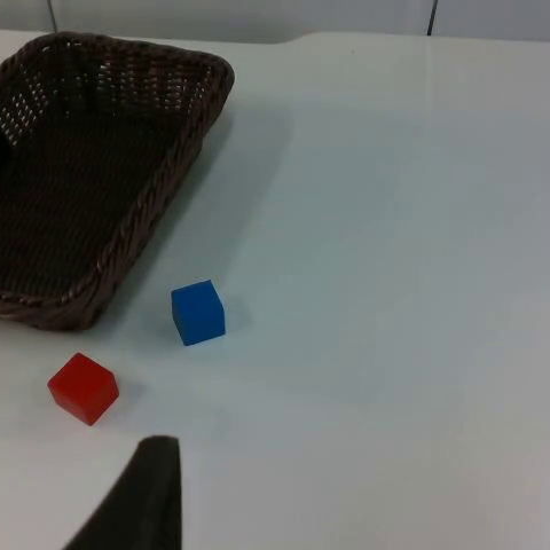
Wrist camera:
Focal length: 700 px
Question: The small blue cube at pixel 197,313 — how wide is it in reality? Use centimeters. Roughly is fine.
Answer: about 4 cm

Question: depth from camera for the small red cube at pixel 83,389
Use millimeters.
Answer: about 430 mm

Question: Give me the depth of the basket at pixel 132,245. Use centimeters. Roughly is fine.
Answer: about 48 cm

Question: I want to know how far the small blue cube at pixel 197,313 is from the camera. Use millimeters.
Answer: about 462 mm

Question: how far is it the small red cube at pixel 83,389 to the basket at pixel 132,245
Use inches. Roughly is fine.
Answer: about 4 in

